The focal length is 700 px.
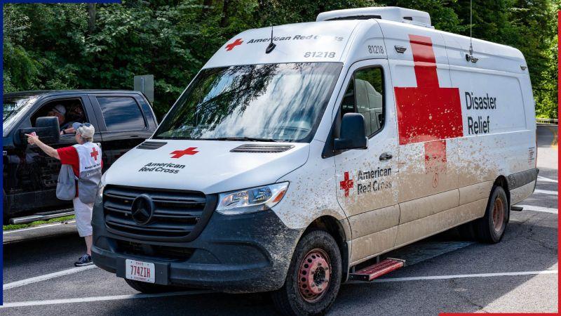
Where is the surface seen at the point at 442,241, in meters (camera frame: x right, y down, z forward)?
(2.15, 1.10, 9.30)

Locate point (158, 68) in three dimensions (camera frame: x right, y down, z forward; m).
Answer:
(-3.18, -2.32, 18.27)

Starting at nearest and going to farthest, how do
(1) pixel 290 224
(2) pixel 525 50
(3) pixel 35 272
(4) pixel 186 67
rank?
(1) pixel 290 224
(3) pixel 35 272
(4) pixel 186 67
(2) pixel 525 50

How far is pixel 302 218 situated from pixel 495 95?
4761 millimetres

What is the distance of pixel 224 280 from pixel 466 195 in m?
4.04

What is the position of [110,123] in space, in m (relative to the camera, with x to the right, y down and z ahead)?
(-2.27, -0.46, 9.38)

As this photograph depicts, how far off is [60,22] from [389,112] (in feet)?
38.8

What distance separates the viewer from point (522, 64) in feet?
34.0

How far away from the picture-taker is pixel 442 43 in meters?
8.09

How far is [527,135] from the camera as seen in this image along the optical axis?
33.1ft

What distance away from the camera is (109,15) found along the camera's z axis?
55.4 feet

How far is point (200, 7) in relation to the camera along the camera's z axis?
60.5 feet

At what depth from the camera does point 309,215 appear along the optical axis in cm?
557

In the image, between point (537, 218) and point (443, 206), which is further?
point (537, 218)

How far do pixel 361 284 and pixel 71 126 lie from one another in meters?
4.30

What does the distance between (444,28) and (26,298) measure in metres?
23.7

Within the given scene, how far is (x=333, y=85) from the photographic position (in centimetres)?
615

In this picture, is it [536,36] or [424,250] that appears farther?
[536,36]

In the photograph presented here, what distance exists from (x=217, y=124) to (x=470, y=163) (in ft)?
11.4

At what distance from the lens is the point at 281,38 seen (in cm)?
684

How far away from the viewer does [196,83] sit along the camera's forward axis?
280 inches

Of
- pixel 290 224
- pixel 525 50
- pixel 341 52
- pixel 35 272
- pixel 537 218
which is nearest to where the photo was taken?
pixel 290 224

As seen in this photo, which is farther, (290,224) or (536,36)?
(536,36)
